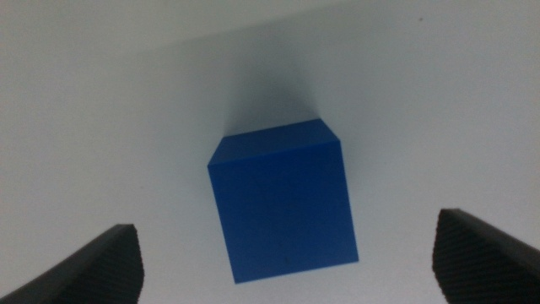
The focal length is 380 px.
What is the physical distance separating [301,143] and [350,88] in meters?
0.06

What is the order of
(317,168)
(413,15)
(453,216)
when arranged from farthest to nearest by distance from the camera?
(413,15) > (317,168) > (453,216)

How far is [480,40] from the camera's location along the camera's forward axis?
0.18m

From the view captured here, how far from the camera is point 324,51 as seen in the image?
0.18 metres

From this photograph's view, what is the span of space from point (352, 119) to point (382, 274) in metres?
0.09

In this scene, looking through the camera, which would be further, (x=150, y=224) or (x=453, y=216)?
(x=150, y=224)

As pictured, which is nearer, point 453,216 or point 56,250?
point 453,216

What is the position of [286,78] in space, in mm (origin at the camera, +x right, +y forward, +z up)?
(6, 181, 36)

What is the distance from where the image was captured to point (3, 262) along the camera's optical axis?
201mm

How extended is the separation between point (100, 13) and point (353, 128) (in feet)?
0.42

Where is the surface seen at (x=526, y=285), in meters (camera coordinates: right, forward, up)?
(0.051, 0.077, -0.026)

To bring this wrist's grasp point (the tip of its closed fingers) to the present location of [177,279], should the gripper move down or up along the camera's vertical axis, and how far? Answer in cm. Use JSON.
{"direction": "down", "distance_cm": 3.9}

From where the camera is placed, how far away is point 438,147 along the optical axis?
19.2 cm

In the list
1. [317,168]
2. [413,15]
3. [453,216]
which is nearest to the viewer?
[453,216]

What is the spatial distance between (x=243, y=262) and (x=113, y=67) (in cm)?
11.0

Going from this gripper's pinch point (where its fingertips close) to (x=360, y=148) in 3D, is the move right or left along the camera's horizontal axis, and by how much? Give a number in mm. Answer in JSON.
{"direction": "right", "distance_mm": 39}

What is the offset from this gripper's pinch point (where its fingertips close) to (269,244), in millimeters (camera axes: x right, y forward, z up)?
(-5, 22, -5)

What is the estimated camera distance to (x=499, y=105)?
18.5 cm

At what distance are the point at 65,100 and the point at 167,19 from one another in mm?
63

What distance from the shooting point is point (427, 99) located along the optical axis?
0.19 metres

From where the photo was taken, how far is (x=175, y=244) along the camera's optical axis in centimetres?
20.1

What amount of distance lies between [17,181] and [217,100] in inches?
4.39

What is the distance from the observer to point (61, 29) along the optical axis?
176mm

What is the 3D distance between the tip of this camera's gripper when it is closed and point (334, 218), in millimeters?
27

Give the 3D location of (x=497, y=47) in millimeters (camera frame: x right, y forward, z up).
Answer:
(104, 178, 49)

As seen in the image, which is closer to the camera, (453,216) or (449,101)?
(453,216)

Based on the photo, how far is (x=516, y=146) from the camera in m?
0.19
